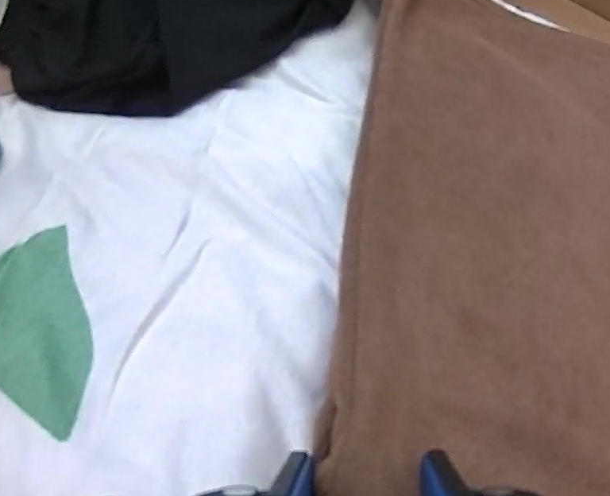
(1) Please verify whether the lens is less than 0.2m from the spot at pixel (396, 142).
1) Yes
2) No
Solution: 2)
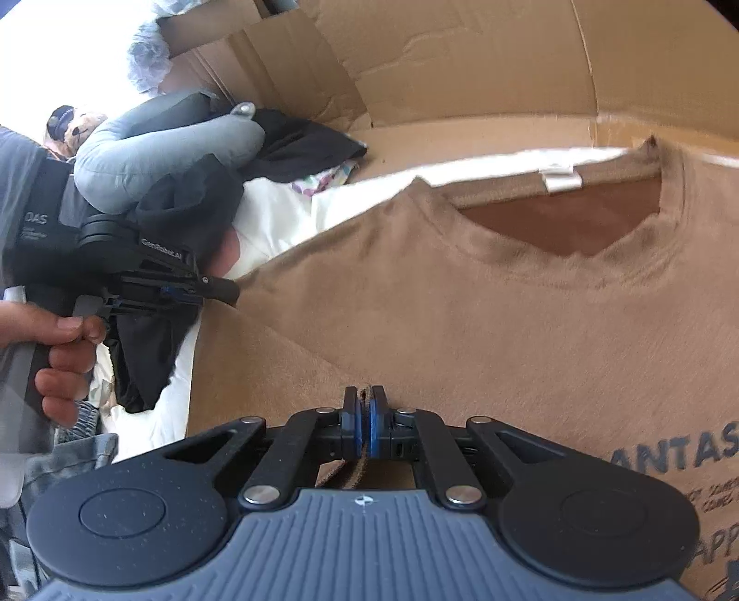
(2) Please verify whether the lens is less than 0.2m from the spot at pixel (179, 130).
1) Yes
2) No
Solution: 2)
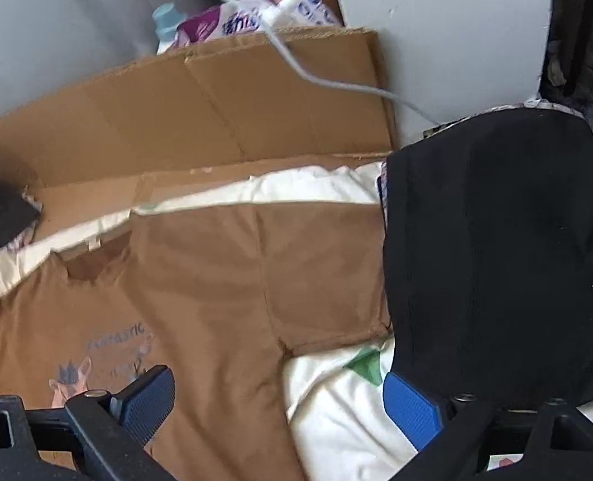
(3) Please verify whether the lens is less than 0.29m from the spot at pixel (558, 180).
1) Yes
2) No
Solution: 2)
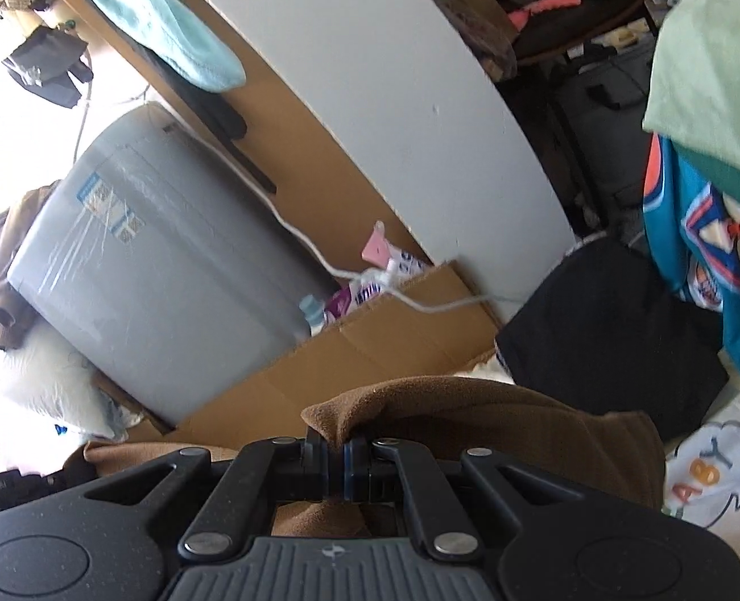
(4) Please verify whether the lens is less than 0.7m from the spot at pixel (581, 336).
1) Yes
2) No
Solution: 1)
